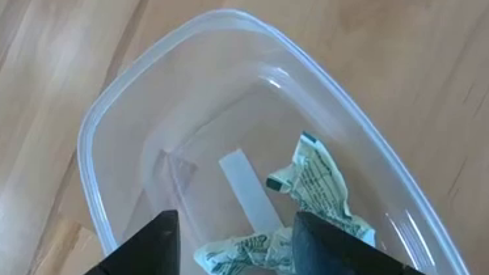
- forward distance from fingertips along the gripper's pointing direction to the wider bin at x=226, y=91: 94 mm
